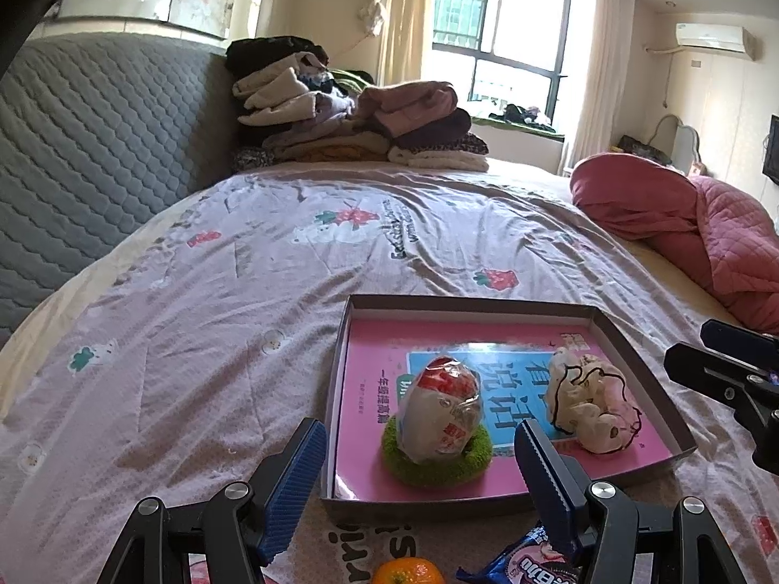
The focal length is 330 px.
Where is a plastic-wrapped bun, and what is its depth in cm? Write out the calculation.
Position in the image: (439, 415)
Endpoints: (413, 461), (465, 365)
Apparent span = sqrt((465 - 413)^2 + (461 - 365)^2) = 109 px
True span ≈ 6.9 cm
Distance from the camera = focal length * true span / apparent span = 330 * 6.9 / 109 = 20.9 cm
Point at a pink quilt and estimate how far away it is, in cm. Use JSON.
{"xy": [657, 214], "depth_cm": 68.2}
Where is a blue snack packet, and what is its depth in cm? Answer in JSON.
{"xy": [531, 583], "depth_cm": 13.8}
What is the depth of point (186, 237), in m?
0.463
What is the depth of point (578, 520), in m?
0.067
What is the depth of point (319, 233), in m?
0.507
